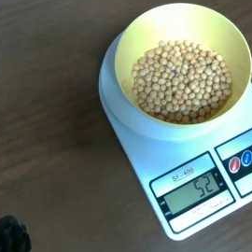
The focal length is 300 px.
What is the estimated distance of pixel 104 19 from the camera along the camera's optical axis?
379 millimetres

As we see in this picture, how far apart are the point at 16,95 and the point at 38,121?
0.142 feet

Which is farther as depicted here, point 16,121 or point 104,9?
point 104,9

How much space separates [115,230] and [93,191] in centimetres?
4.5

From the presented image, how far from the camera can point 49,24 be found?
1.259 feet

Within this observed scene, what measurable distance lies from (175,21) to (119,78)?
0.086 m

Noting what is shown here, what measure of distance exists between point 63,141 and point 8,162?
0.061 m

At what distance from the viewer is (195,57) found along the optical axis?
0.978ft

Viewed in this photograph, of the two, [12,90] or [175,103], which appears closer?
[175,103]

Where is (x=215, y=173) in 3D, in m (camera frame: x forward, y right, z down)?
(0.289, 0.087, 0.047)

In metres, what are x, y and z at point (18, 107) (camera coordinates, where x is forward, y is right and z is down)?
(0.351, -0.120, -0.020)

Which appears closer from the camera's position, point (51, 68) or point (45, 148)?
point (45, 148)

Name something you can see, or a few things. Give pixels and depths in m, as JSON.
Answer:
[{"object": "beans", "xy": [181, 80], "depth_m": 0.290}, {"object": "bowl", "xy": [134, 36], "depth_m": 0.282}]

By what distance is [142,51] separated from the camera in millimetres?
303

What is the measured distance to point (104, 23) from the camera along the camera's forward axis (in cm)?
37.7

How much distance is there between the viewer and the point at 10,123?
346 millimetres

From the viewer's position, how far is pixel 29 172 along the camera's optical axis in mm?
326

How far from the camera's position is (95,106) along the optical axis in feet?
1.126
